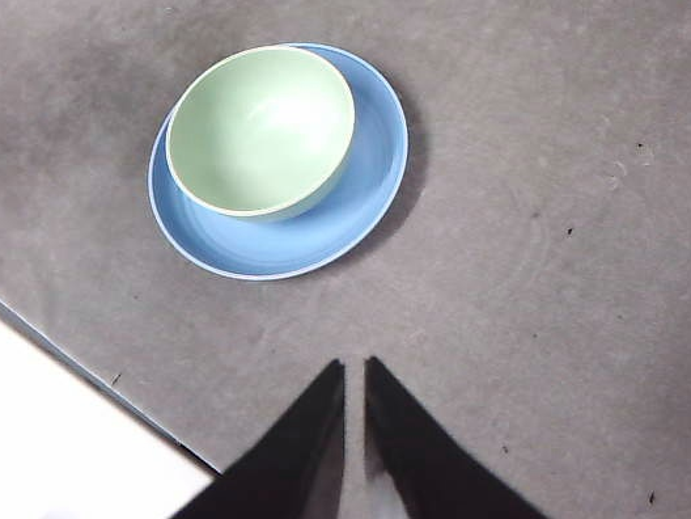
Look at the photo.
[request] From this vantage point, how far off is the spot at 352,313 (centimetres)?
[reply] Approximately 41.1 centimetres.
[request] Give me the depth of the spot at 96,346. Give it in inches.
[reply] Approximately 17.4 inches.
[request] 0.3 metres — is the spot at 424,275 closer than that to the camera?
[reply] Nope.
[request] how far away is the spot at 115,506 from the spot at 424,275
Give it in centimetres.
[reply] Approximately 25.4 centimetres.
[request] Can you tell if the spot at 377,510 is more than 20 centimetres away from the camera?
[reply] Nope.
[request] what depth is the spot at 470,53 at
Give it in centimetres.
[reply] Approximately 46.7 centimetres.
